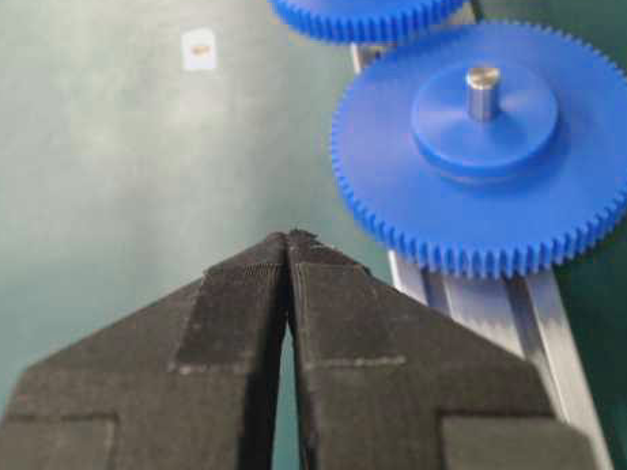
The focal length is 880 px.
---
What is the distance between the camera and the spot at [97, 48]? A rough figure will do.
Around 48 cm.
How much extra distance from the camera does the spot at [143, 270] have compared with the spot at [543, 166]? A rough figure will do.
Around 7 cm.
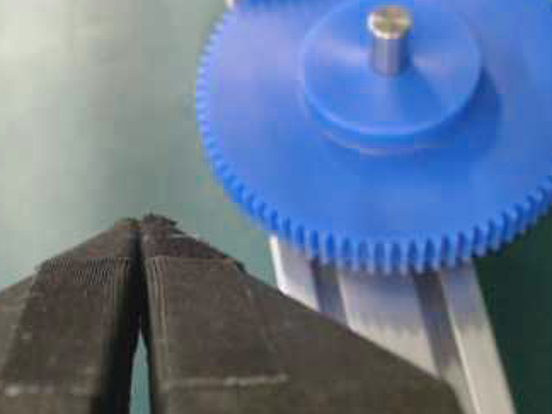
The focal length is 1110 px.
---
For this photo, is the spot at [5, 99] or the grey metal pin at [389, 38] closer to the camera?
The grey metal pin at [389, 38].
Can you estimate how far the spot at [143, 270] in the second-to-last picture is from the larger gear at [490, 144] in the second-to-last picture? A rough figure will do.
Around 16 cm.
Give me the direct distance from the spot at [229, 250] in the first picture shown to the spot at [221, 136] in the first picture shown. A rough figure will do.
Around 7 cm.
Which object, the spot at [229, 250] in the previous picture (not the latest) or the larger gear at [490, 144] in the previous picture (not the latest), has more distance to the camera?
The spot at [229, 250] in the previous picture (not the latest).
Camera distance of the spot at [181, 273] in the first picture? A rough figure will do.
Around 39 cm.
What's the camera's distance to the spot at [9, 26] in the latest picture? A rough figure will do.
Around 44 cm.
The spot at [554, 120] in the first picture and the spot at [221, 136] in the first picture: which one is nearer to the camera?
The spot at [554, 120] in the first picture.
